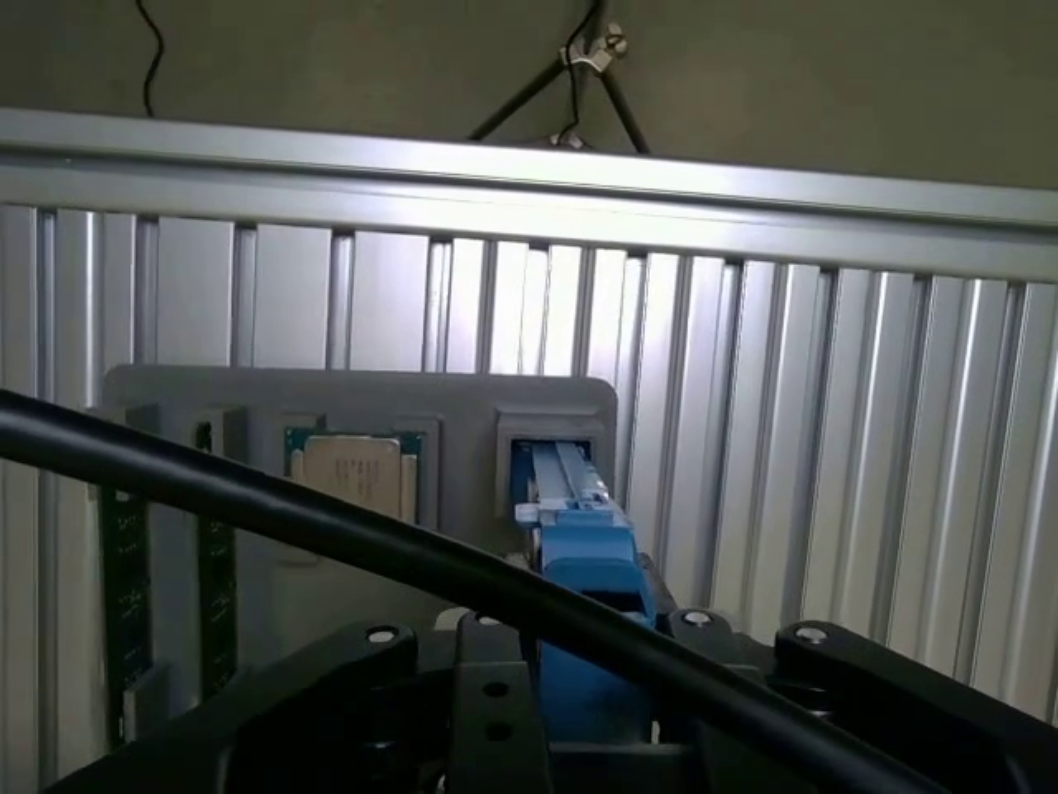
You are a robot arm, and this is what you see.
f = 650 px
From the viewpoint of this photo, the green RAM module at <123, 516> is 24.9 cm away.
